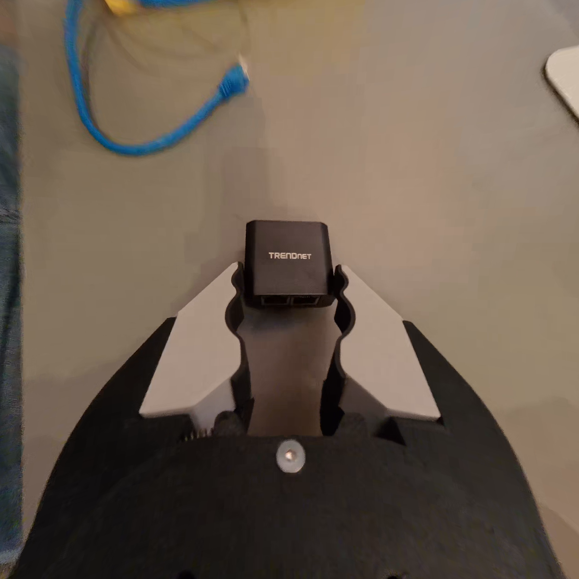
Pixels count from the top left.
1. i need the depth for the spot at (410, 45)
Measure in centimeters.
23.1 centimeters.
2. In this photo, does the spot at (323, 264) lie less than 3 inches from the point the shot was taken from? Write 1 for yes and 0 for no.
0
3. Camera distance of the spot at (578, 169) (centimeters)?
19.7 centimeters.
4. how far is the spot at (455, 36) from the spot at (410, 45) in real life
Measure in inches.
1.9 inches.
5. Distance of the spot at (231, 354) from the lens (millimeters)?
77 millimeters.
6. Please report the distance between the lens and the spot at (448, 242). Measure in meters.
0.178 meters.
